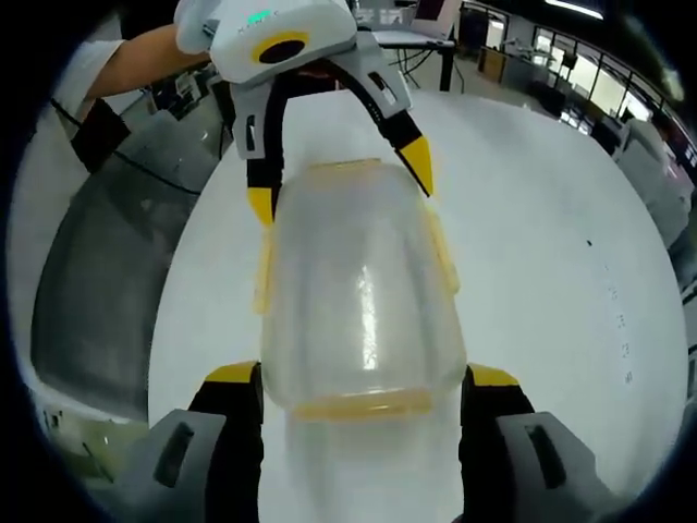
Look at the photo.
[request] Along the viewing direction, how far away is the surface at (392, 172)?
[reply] Roughly 16.6 cm from the viewpoint.
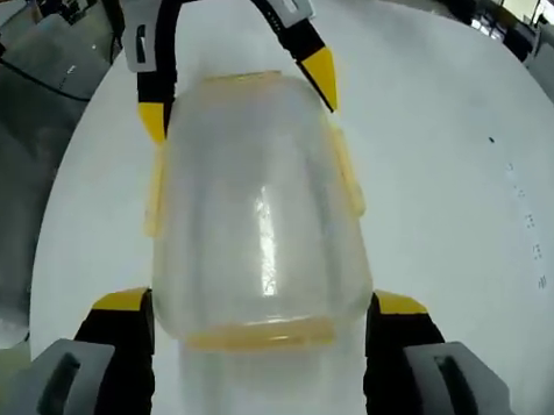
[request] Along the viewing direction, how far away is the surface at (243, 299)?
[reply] Roughly 10.6 cm from the viewpoint.
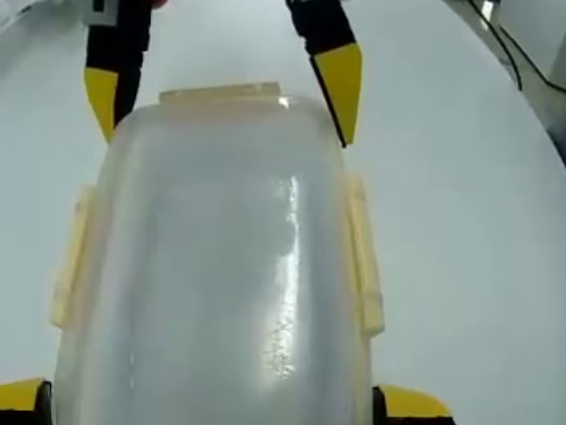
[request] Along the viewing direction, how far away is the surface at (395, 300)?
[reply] Roughly 18.2 cm from the viewpoint.
